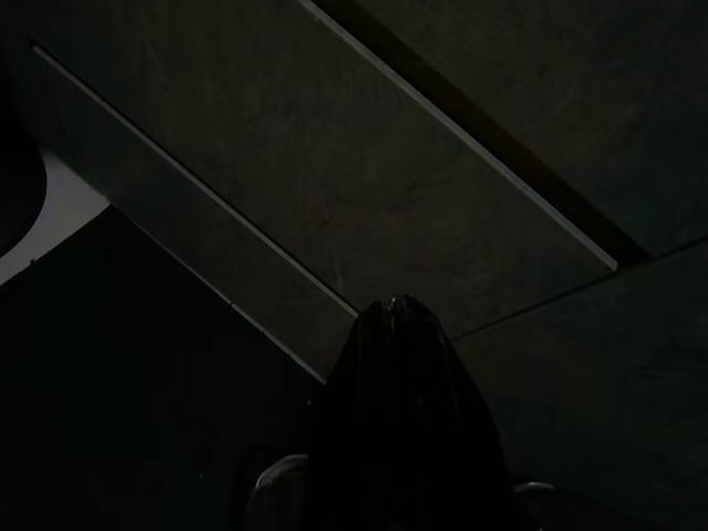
Point column 684, row 226 lies at roughly 8.2 inches from the camera.
Measured in 3D, the distance from point column 225, row 66 to point column 684, row 226 is 11.4 inches.
As the crow flies, point column 605, row 136 to point column 574, row 138 is 0.5 inches.
The distance separating point column 320, row 91 and point column 329, row 50 is roughly 1.1 inches.
Comparing point column 574, row 138 with point column 225, row 66, the object at greater depth is point column 225, row 66.
Between point column 513, row 31 and point column 320, row 91, the one that lies farther from the camera is point column 320, row 91.
The scene depth at point column 329, row 50 is 9.8 inches.
